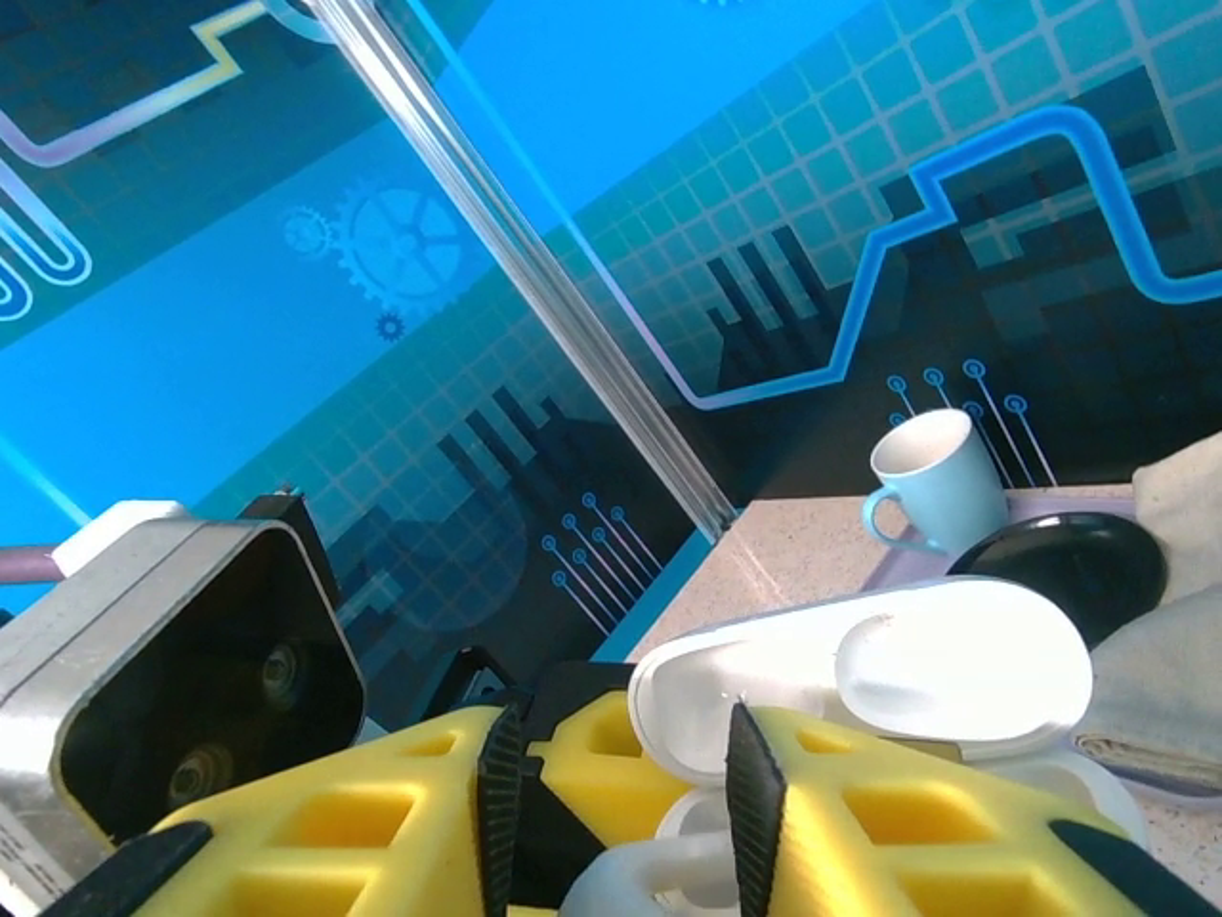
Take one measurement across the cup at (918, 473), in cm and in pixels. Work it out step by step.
Actual span: about 11.4 cm
Endpoints: (896, 428), (958, 552)
Apparent span = sqrt((958 - 896)^2 + (552 - 428)^2) = 139 px
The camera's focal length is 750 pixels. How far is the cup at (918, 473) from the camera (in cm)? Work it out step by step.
Distance from the camera = focal length * actual span / apparent span = 750 * 11.4 / 139 = 61.5 cm
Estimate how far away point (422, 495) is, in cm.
79.2
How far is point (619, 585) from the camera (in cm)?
91.5
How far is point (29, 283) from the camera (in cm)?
62.6
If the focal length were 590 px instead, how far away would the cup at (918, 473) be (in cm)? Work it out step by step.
Distance from the camera = focal length * actual span / apparent span = 590 * 11.4 / 139 = 48.4 cm
